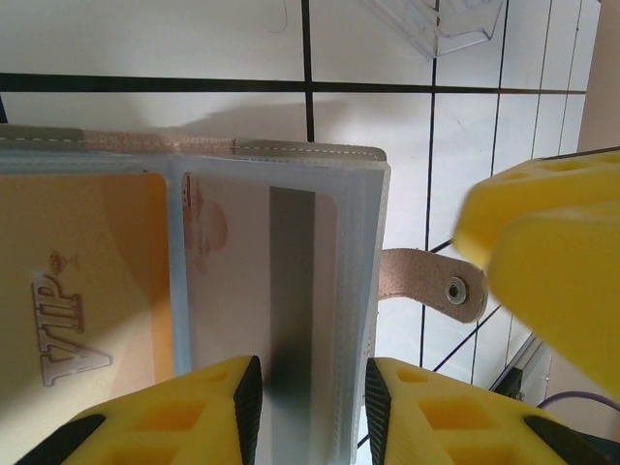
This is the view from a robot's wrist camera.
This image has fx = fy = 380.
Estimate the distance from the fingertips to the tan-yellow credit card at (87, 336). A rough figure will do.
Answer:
0.06 m
